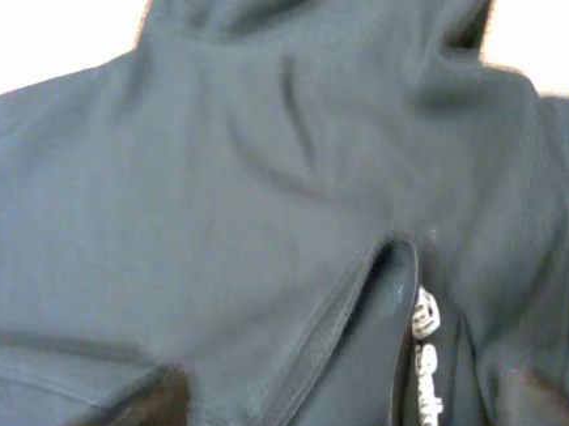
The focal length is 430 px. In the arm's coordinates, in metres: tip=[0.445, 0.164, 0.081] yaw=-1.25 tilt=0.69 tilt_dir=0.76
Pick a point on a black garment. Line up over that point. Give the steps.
Black garment: pixel (175, 188)
Going straight down, the gripper lands at: (412, 357)
Offset right in the image ≈ -0.136 m
Offset up in the image ≈ 0.085 m
Image right, in the arm's axes = (cos(yaw), sin(yaw)) = (cos(-1.25), sin(-1.25)) = (0.315, -0.949)
Image up, in the arm's axes = (-sin(yaw), cos(yaw)) = (0.949, 0.315)
Move = offset right * image right + offset up * image up = -0.136 * (0.315, -0.949) + 0.085 * (0.949, 0.315) = (0.038, 0.156) m
Goal = tip + move = (0.445, 0.164) + (0.038, 0.156) = (0.483, 0.320) m
Distance to move = sqrt(0.038^2 + 0.156^2) = 0.161 m
Lined up before the move (within 0.02 m)? 0.161 >= 0.02, so no
